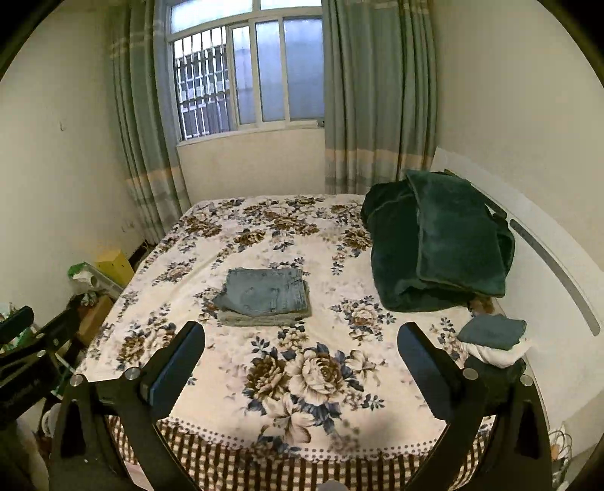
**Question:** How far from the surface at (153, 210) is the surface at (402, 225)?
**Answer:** 220.6 cm.

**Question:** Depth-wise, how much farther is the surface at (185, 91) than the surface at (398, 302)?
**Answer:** 79.9 cm.

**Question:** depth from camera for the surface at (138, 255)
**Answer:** 205.6 cm.

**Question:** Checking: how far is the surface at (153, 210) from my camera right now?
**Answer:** 196.0 cm.

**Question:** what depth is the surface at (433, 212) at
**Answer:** 78.7 cm.

